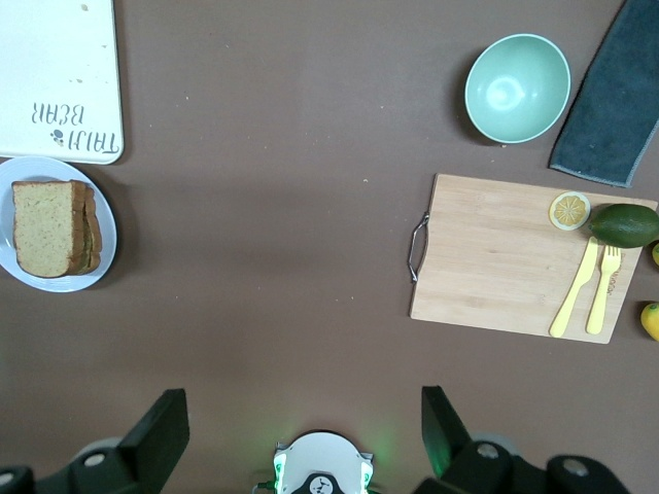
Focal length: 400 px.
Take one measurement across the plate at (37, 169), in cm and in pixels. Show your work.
True span ≈ 21.8 cm
Opposite edges: (58, 161), (58, 291)
Span in the image = 291 − 161 = 130 px
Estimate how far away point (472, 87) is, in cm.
54.4
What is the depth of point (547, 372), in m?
0.68
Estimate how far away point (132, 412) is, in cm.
75.7
